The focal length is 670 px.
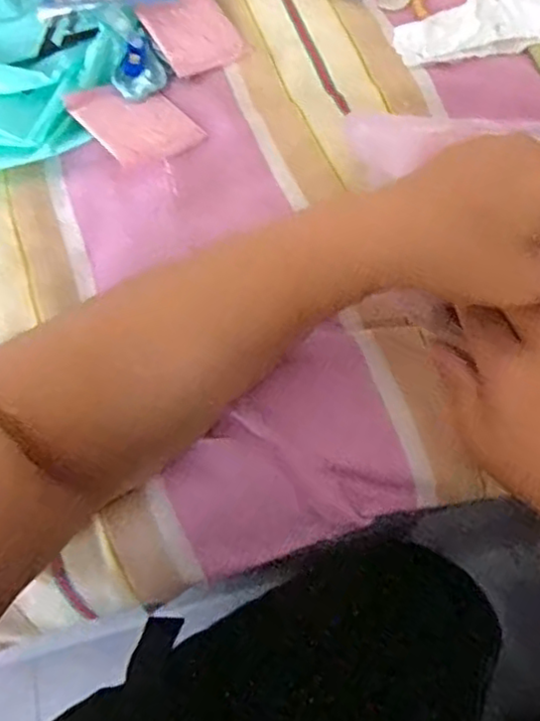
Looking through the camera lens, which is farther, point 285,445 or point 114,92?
point 114,92

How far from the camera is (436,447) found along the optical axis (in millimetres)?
346

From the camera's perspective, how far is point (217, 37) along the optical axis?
41.9cm

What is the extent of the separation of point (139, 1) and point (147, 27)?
0.056 ft

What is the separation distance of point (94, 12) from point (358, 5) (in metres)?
0.177

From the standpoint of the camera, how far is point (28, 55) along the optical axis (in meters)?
0.403

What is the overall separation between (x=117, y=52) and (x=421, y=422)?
0.287 metres

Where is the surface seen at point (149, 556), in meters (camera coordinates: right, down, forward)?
(-0.056, 0.089, 0.344)

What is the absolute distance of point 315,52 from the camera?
41.4 centimetres

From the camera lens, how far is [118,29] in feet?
1.309

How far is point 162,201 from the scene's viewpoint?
377mm

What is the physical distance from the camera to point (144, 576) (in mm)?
344

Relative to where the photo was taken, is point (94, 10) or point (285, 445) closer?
point (285, 445)

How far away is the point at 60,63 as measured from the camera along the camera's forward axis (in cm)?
39.9

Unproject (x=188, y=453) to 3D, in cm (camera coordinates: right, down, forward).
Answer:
(-4.0, 4.3, 34.7)

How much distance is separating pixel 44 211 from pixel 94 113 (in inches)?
2.56

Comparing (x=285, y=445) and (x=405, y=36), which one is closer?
(x=285, y=445)

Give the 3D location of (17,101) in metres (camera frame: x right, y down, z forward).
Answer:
(-0.153, -0.157, 0.392)

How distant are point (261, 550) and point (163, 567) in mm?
47

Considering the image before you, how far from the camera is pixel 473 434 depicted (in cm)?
31.0

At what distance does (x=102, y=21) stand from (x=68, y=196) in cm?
11.5
